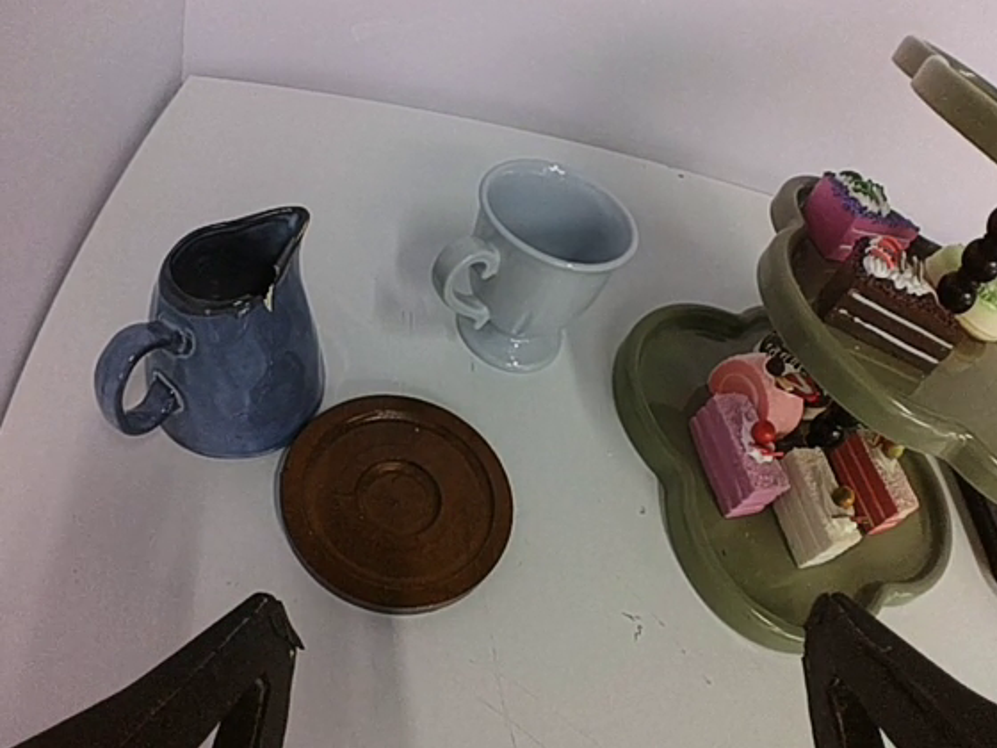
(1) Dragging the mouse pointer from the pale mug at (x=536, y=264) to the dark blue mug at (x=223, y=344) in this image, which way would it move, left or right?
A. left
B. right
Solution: A
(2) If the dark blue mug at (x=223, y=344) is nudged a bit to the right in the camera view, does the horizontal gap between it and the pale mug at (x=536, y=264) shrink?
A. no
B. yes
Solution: B
